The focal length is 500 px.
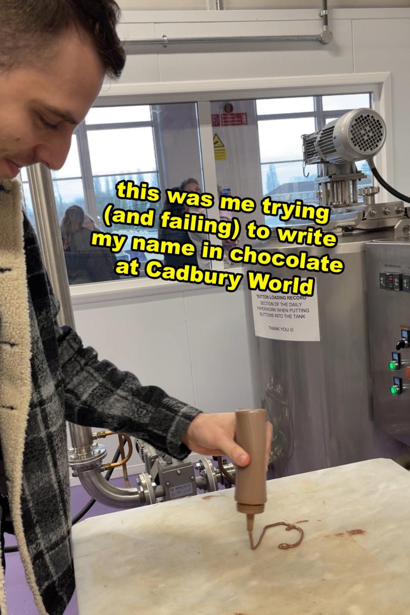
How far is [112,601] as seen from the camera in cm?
76

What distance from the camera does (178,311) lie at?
272 centimetres

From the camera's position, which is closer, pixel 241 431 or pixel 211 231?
pixel 241 431

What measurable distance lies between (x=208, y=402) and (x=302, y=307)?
1.31m

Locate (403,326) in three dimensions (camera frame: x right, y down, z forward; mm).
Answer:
(598, 57, 1501)

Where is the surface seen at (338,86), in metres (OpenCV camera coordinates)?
(0.75, -1.24, 2.80)

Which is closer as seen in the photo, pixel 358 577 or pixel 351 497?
pixel 358 577

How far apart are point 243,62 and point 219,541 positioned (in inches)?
96.1

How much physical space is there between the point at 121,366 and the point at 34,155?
83.8 inches

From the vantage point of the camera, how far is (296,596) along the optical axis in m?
0.74

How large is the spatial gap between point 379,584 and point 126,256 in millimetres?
2246

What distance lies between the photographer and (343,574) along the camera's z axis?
77 cm

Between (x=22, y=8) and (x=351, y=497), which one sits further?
(x=351, y=497)

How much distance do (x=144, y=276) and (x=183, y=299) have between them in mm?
252

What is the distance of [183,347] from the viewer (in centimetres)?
276

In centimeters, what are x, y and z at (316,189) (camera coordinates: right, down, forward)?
(67, -70, 297)

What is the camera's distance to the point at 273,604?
725 mm

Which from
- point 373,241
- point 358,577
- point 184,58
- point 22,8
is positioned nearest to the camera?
point 22,8

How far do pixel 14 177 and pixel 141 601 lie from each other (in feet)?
2.14

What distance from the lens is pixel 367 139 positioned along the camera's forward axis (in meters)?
1.66

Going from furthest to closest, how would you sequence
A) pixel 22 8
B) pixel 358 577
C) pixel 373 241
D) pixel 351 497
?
pixel 373 241
pixel 351 497
pixel 358 577
pixel 22 8

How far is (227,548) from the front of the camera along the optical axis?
0.87 meters

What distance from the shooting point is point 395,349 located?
1.54 meters
